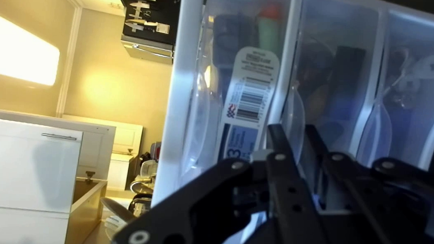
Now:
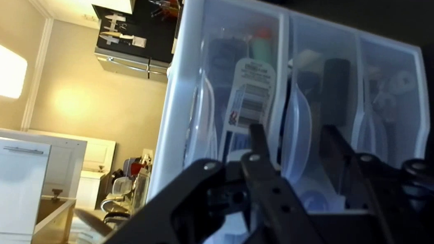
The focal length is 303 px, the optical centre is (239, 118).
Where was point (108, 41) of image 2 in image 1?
[133, 29]
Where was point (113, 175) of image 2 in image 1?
[141, 158]
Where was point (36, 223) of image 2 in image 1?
[72, 202]
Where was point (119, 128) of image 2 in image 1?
[146, 113]
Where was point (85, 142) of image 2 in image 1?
[114, 128]
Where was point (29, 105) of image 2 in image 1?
[63, 91]
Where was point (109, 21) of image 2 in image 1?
[134, 8]
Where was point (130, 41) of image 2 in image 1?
[154, 27]
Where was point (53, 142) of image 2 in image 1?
[85, 128]
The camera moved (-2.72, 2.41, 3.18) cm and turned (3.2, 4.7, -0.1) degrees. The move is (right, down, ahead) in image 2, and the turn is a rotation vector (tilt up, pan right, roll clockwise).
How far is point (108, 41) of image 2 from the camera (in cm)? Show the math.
Match in image 1: (133, 29)
Lens distortion: small
With the camera's turn undone = (133, 29) rotated by (-3.2, -4.7, 0.1) degrees = (106, 44)
Disparity in y = 44 - 41 = 3 px, too small to triangulate
Depth ~ 329.4 cm
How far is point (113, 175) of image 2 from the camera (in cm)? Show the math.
Match in image 1: (141, 158)
Lens distortion: small
With the camera's turn undone = (141, 158) rotated by (-3.2, -4.7, 0.1) degrees = (112, 177)
Disparity in y = 177 - 175 = 2 px, too small to triangulate
Depth ~ 329.7 cm
